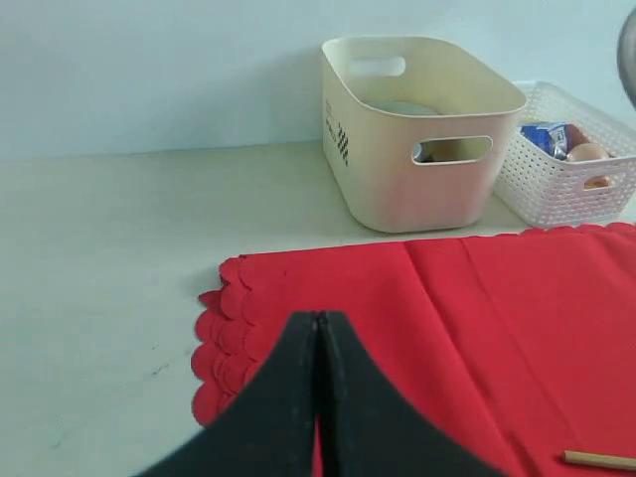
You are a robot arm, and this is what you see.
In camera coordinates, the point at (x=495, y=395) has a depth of 0.371 m.
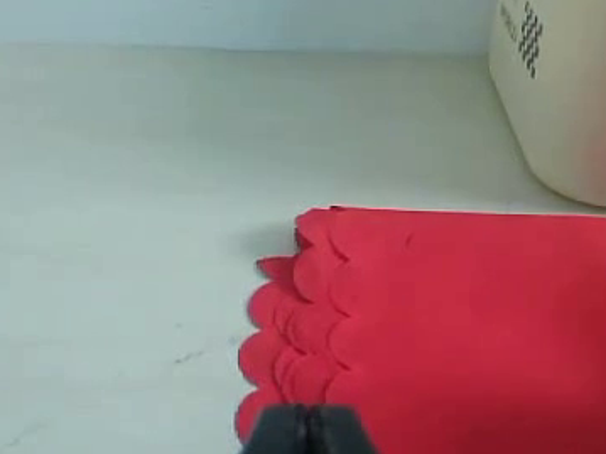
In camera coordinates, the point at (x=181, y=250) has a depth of 0.439 m.
